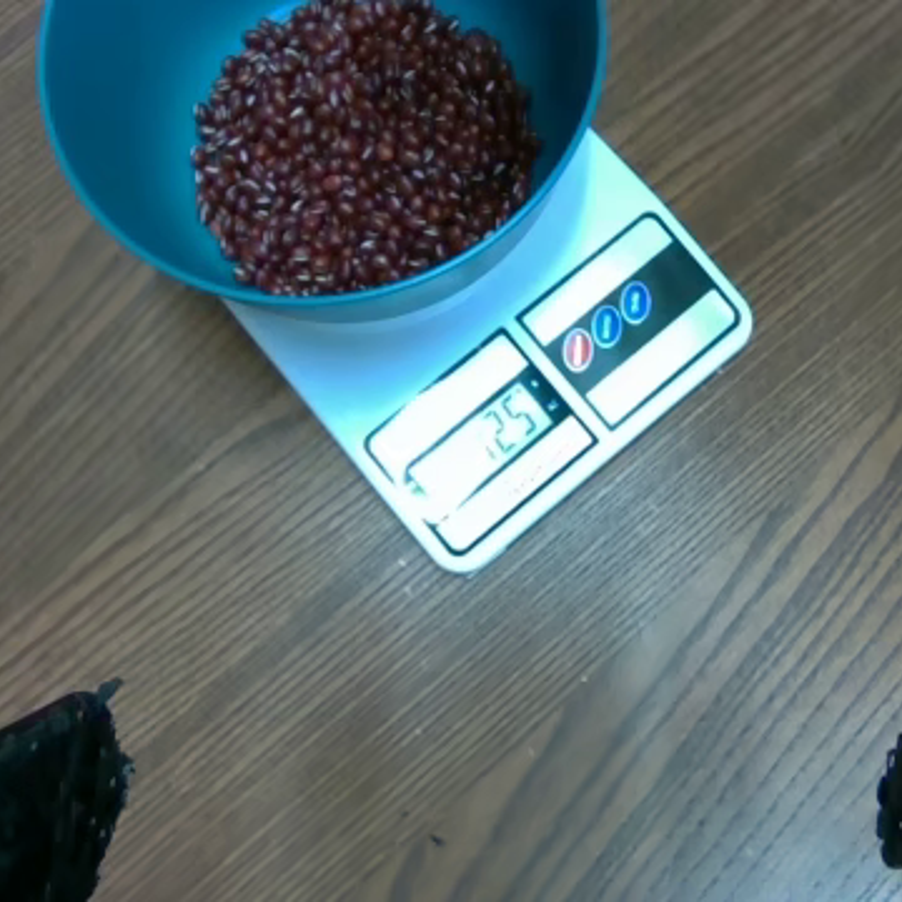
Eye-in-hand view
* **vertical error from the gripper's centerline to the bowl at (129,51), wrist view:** up 7.4 cm
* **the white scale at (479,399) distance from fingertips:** 21.1 cm
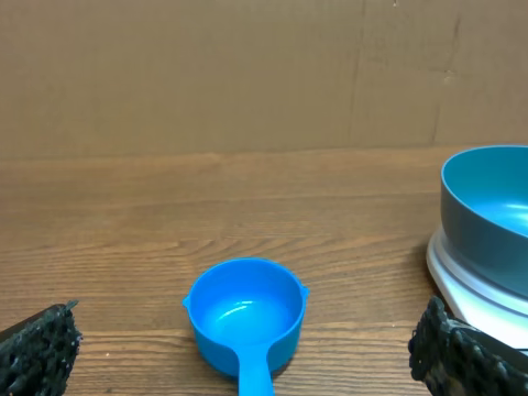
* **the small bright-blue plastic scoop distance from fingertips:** 21.9 cm
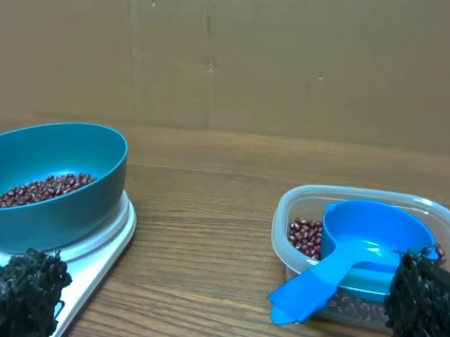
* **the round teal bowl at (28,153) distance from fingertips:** 37.0 cm
